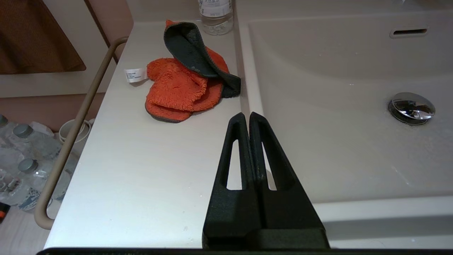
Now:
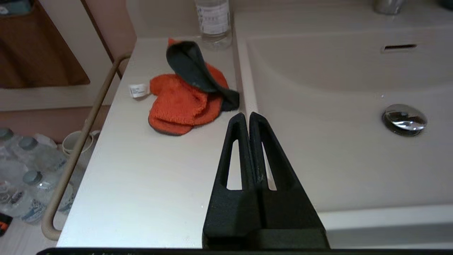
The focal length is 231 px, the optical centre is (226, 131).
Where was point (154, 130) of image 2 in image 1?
[151, 116]
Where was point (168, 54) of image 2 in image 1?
[165, 36]
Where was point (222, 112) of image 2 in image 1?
[222, 99]
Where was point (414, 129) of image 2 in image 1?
[421, 118]
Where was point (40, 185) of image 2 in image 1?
[36, 173]
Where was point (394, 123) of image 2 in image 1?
[400, 112]
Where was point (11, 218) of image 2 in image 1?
[8, 206]
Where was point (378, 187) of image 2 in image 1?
[384, 177]
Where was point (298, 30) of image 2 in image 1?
[303, 14]
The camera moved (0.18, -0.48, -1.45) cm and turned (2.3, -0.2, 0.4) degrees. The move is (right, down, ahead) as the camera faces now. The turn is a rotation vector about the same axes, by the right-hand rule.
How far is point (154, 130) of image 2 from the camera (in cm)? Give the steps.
Match in image 1: (151, 116)
Lens distortion: small
Without the rotation = (151, 116) rotated by (-2.3, 0.2, -0.4) degrees = (152, 126)
Parallax in y = 126 - 130 = -4 px, too small to triangulate
Depth by eye: about 35.9 cm
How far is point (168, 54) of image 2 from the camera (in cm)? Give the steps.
Match in image 1: (165, 36)
Lens distortion: small
Without the rotation = (165, 36) rotated by (-2.3, 0.2, -0.4) degrees = (166, 47)
Parallax in y = 47 - 54 = -7 px, too small to triangulate
Depth by eye: about 35.7 cm
